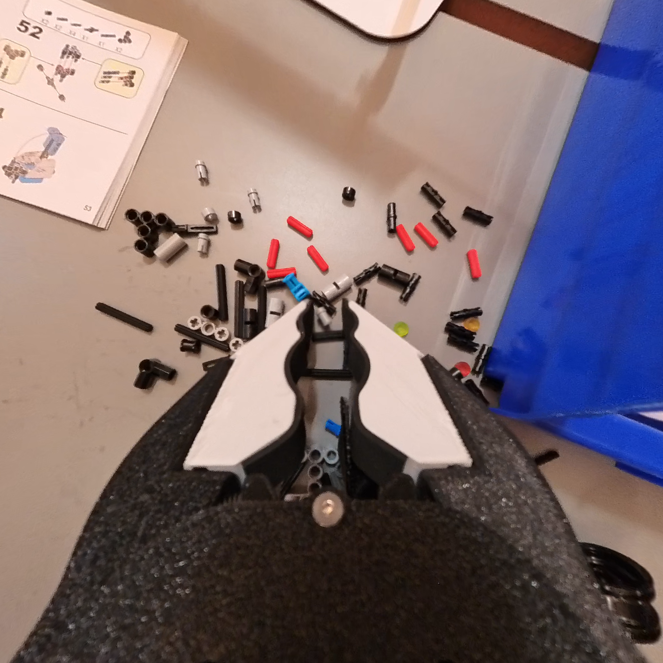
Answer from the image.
### Can you tell me whether the blue bin at pixel [592, 215] or the white board at pixel [376, 14] is closer to the camera?
blue bin

### Looking at this photo, what's the depth of pixel [629, 615], in metres? Digits only.
0.117

### What's the camera depth reading for pixel [438, 304], in metres? Digits only.
0.157

### What distance separates pixel [442, 408] from the camera, in metres? Digits only.
0.076

### Less than 0.08 m from the camera: is that where pixel [402, 320] is? Reply YES or NO.
NO

### Identify the one closer to the camera: pixel [348, 532] or pixel [594, 495].
pixel [348, 532]

### What's the camera depth reading for pixel [10, 346], in metres? Digits only.
0.151

